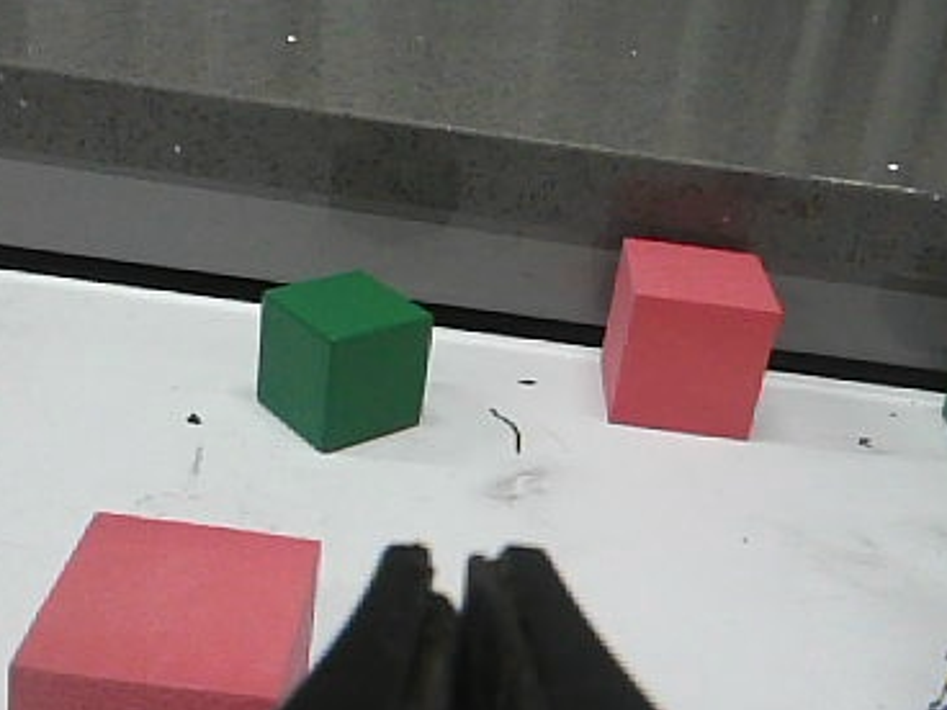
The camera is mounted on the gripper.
1. Would nudging the camera leftward bring the pink cube at [696, 315] closer to the middle of the view?
No
2. If the pink cube at [696, 315] slid into the green cube at [340, 340], which way would the green cube at [340, 340] get knocked from the camera's view, left or right?
Left
